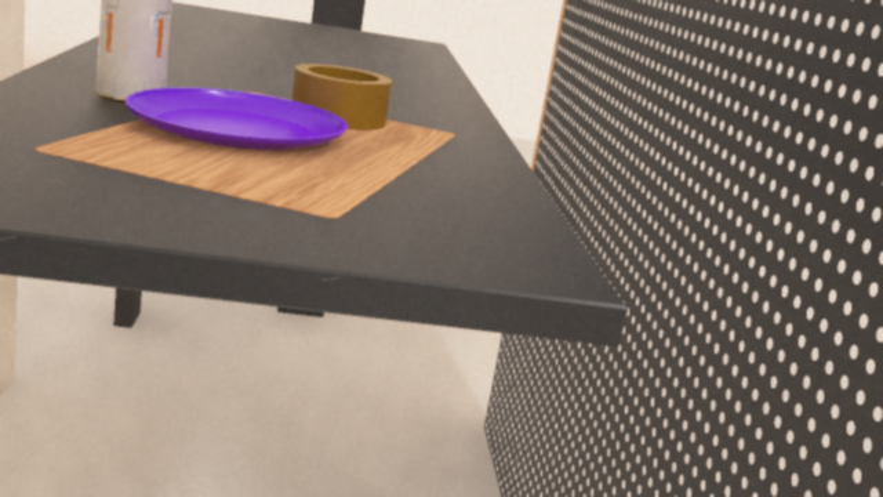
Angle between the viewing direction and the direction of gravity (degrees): 72
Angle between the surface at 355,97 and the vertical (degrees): 0
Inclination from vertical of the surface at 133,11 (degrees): 0
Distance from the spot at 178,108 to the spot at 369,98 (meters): 0.189
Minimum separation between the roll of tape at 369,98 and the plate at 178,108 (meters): 0.006
